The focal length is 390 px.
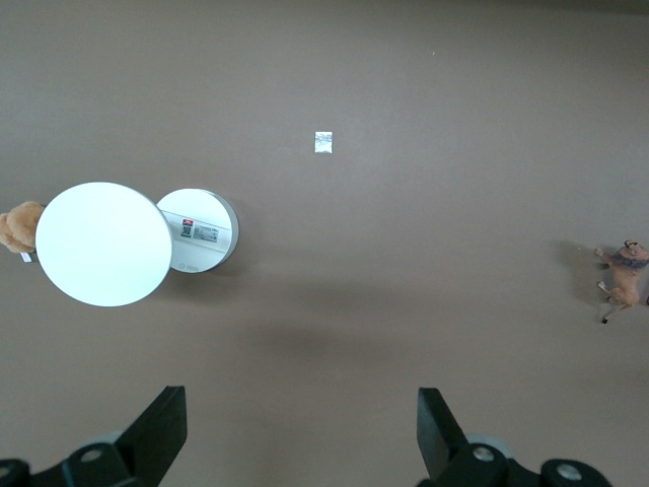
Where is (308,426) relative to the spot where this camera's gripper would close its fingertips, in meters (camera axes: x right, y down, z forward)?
(-0.019, 0.215, 0.443)

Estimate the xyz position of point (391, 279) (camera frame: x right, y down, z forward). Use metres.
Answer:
(0.094, 0.047, 0.579)

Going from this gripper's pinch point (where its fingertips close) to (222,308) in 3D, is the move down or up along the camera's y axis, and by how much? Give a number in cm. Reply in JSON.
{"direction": "down", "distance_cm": 2.9}

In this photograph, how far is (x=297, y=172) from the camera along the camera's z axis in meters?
0.565

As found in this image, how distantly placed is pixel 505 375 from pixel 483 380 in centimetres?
3.4

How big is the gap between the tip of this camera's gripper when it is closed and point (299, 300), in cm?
42.2

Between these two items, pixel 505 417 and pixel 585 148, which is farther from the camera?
pixel 505 417

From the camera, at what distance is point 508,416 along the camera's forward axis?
0.598 m

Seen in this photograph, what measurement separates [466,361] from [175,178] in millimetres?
510

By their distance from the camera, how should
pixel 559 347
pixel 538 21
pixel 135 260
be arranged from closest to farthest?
pixel 135 260, pixel 538 21, pixel 559 347

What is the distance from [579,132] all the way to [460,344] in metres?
0.347

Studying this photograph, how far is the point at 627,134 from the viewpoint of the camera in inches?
21.61

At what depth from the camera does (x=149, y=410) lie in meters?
0.130

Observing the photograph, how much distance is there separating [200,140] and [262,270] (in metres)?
0.207

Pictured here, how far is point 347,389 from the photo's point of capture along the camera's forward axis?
599 millimetres

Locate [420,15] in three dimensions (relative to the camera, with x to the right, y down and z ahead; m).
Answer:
(0.127, -0.319, 0.537)

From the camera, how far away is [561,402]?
1.950ft

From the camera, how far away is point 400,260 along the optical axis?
57.6 centimetres

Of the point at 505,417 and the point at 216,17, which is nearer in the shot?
the point at 216,17

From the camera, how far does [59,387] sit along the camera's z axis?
60.8 cm

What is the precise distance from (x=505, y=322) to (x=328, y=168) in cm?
34.7

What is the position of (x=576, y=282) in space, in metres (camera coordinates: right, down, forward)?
(0.366, 0.051, 0.574)

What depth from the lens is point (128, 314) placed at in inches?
23.34

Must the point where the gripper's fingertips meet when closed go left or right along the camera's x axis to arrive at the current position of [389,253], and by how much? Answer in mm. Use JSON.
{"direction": "right", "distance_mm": 101}

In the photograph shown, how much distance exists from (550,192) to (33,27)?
2.514 ft

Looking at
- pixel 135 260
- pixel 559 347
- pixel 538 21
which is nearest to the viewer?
pixel 135 260
